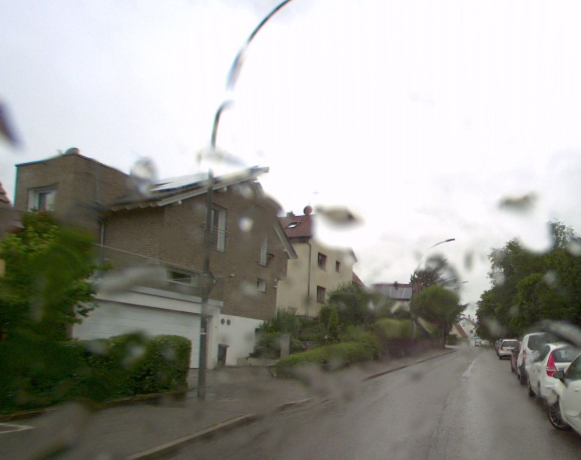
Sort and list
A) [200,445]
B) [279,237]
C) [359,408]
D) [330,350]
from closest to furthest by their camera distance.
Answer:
[200,445], [359,408], [330,350], [279,237]

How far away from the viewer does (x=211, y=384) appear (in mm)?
14752

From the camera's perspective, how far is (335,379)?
17.3 metres

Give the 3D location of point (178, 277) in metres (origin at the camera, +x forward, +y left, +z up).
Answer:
(24.70, 5.01, -2.34)

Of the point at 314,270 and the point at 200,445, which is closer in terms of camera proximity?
the point at 200,445

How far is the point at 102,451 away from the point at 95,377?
16.7 feet

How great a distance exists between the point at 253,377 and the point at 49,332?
6.24 m

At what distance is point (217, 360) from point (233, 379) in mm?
3832

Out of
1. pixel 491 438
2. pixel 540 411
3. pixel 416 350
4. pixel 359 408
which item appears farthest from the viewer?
pixel 416 350

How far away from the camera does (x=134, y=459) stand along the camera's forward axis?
6074 millimetres

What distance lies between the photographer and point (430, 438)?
6.86 meters

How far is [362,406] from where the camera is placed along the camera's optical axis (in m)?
10.8

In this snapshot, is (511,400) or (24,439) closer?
(24,439)

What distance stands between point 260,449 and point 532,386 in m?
7.77

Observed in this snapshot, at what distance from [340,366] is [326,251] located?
2133 cm

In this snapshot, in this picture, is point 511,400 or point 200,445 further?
point 511,400

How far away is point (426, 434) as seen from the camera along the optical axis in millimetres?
7091

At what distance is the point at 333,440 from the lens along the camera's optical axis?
710 cm

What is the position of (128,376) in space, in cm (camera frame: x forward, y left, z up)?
(1176, 357, -332)

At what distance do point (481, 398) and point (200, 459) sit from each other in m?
7.77

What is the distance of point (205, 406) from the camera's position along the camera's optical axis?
34.0 feet

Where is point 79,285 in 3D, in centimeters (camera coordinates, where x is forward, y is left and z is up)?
(1037, 383, -113)

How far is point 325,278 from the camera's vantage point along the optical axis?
42.2 metres
